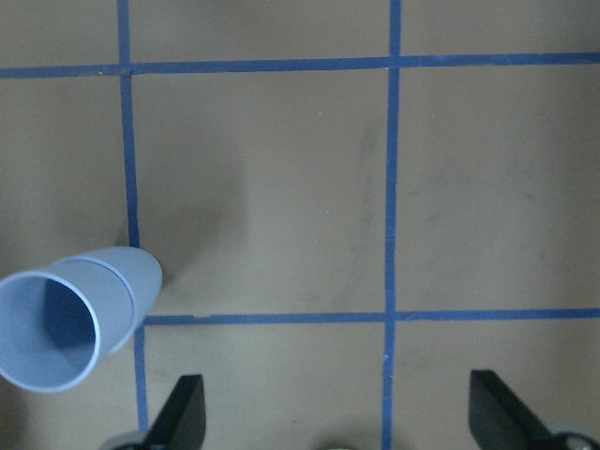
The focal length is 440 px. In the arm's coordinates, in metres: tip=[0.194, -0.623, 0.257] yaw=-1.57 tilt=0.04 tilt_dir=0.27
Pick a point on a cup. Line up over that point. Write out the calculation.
Cup: pixel (69, 311)
Spot straight below the gripper: (318, 266)
Error right in the picture ≈ -0.203 m
Error up in the picture ≈ -0.021 m
Picture right, in the arm's axes = (cos(yaw), sin(yaw)) = (cos(-1.57), sin(-1.57)) = (0.001, -1.000)
Picture up, in the arm's axes = (-sin(yaw), cos(yaw)) = (1.000, 0.001)
Move = error right × picture right + error up × picture up = -0.203 × (0.001, -1.000) + (-0.021) × (1.000, 0.001) = (-0.021, 0.203) m
New position = tip + move = (0.194, -0.623) + (-0.021, 0.203) = (0.173, -0.420) m
Length of the move = √((-0.021)² + 0.203²) = 0.204 m
Lined up already (within 0.02 m)? 0.204 ≥ 0.02, so no
